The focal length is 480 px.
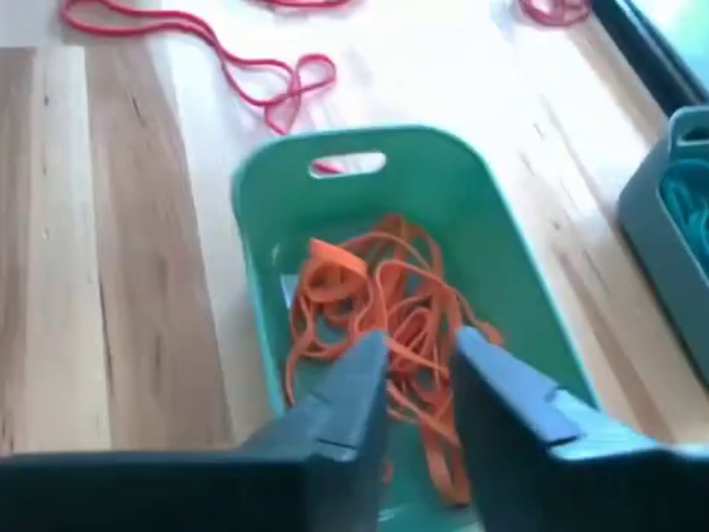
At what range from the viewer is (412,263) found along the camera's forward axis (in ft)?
0.724

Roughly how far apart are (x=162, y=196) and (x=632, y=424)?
9.73 inches

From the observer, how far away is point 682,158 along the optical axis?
0.815 ft

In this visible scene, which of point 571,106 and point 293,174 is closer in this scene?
point 293,174

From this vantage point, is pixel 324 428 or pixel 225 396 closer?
pixel 324 428

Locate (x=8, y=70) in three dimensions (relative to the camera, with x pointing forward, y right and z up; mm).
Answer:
(257, -179, 101)

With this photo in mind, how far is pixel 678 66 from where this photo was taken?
32.0 centimetres

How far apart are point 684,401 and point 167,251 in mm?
258

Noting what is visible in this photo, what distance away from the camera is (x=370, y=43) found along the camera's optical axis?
0.312 metres

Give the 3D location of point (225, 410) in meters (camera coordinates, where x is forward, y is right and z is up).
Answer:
(0.196, -0.052, -0.058)

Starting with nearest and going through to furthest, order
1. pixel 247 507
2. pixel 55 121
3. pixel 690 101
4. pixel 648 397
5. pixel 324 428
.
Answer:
pixel 247 507
pixel 324 428
pixel 648 397
pixel 55 121
pixel 690 101

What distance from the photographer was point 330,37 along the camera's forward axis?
0.308 meters

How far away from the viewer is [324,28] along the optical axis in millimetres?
311

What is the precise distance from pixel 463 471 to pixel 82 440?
144 millimetres

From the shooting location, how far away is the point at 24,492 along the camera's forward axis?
3.6 cm

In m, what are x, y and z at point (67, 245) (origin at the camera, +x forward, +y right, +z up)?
(0.218, -0.126, 0.009)

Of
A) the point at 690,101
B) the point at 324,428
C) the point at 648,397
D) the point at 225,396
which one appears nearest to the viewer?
the point at 324,428

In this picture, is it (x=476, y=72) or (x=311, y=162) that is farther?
(x=476, y=72)

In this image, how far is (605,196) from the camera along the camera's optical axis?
0.282 m

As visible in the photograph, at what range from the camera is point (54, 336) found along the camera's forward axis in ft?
0.656

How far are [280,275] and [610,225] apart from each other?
190mm

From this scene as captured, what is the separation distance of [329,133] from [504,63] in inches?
7.62

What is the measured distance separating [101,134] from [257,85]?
87 millimetres
